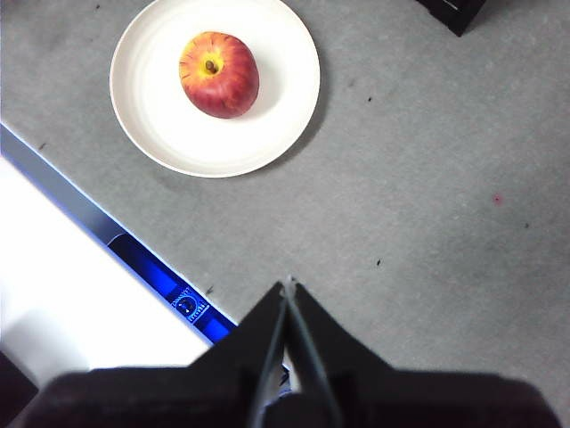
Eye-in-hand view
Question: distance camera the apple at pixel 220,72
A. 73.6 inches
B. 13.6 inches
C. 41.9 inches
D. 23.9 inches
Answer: B

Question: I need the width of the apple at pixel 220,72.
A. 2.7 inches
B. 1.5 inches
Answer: A

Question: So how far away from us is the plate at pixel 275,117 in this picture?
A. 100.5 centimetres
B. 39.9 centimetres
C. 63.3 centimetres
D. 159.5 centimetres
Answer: B

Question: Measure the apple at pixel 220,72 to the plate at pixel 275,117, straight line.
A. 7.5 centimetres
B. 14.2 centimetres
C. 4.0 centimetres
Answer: A

